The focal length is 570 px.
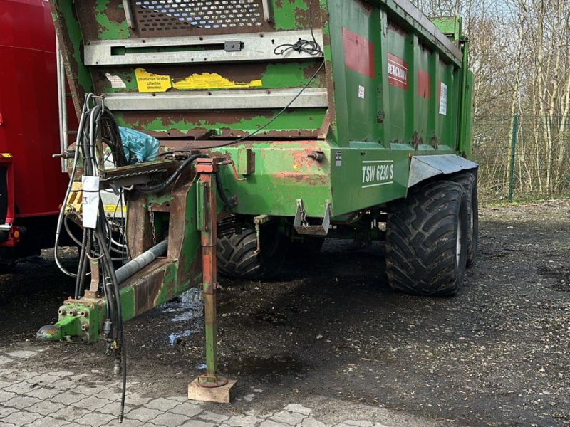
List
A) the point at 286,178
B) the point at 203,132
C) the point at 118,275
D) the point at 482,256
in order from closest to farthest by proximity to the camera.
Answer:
1. the point at 118,275
2. the point at 286,178
3. the point at 203,132
4. the point at 482,256

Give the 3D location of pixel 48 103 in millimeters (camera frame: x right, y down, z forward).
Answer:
(-1874, -873, 4516)

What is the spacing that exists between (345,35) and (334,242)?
197 inches

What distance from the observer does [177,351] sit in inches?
154

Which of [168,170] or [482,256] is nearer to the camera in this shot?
[168,170]

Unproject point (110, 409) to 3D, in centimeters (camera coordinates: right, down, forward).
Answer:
(-94, 105, 306)

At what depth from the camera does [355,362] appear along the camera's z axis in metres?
3.74

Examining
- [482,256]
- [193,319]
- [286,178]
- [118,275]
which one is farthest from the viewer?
[482,256]

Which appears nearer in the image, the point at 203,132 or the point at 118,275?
the point at 118,275

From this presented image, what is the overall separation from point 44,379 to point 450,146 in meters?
5.17

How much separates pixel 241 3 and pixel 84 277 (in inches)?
71.2

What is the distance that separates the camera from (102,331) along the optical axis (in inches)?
102

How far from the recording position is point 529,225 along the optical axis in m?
10.1

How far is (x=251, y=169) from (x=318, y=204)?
0.45 m

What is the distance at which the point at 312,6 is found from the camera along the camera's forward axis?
3.24 meters

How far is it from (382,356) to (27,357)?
2.40 m

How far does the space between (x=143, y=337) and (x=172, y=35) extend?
7.02 ft

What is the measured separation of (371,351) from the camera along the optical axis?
12.9 feet

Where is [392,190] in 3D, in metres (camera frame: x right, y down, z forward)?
(0.79, -0.17, 4.21)

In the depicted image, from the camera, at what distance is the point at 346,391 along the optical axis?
329cm

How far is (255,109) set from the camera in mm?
3668

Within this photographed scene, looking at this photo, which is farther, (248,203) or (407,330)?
(407,330)

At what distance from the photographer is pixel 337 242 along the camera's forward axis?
8.15 meters
